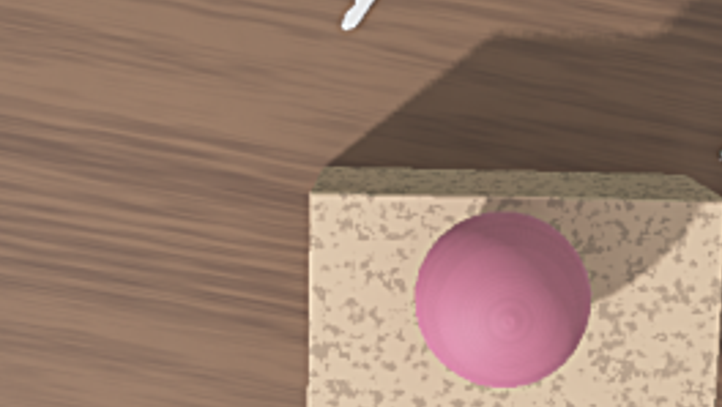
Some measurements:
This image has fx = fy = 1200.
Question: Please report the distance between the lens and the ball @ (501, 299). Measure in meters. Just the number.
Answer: 0.36

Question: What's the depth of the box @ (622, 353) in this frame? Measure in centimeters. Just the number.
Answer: 42

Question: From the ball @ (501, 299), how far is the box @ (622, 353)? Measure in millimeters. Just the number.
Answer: 80

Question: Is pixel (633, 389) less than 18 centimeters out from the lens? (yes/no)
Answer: no

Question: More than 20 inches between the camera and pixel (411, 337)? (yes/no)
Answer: no

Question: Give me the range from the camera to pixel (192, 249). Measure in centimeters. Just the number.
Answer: 49

